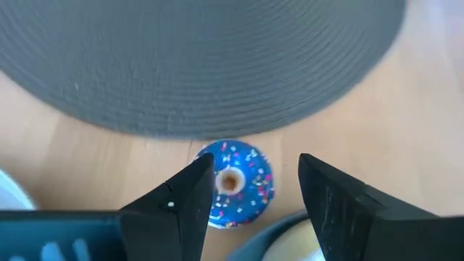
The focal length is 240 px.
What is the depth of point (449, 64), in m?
0.187
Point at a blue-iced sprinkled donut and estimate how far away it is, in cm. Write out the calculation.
Pixel: (243, 188)
Opposite edges: (230, 140), (244, 223)
Size in the image = √((244 − 230)² + (223 − 140)²) = 84 px
Actual size ≈ 4.4 cm
Distance from the camera = focal length × actual size / size in the image = 240 × 4.4 / 84 = 12.6 cm
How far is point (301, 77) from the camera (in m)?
0.167
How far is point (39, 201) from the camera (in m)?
0.124
